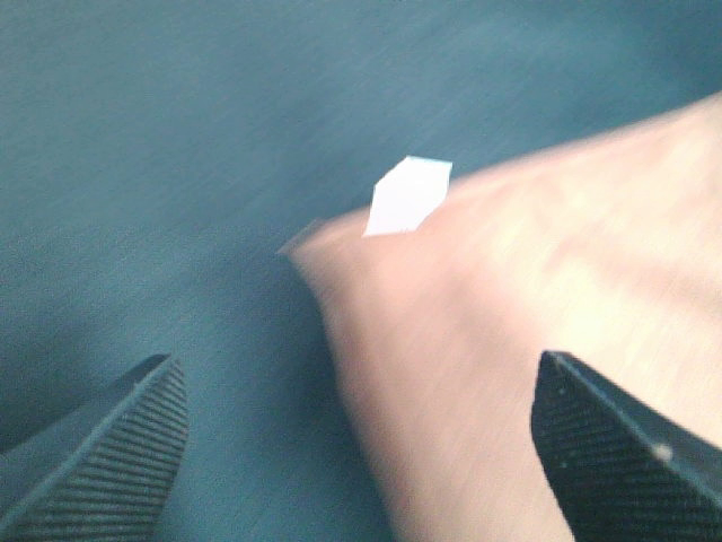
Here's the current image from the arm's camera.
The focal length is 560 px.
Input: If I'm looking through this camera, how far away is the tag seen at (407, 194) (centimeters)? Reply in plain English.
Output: The tag seen at (407, 194) lies at roughly 32.7 centimeters from the camera.
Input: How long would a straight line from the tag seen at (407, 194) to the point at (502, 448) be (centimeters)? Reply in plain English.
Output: distance from the tag seen at (407, 194) to the point at (502, 448) is roughly 14.6 centimeters
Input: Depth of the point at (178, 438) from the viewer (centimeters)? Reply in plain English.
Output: The point at (178, 438) appears at a camera distance of 11.6 centimeters.
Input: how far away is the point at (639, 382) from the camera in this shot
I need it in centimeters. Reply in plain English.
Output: The camera is separated from the point at (639, 382) by 28.2 centimeters.
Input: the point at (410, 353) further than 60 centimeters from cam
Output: No.
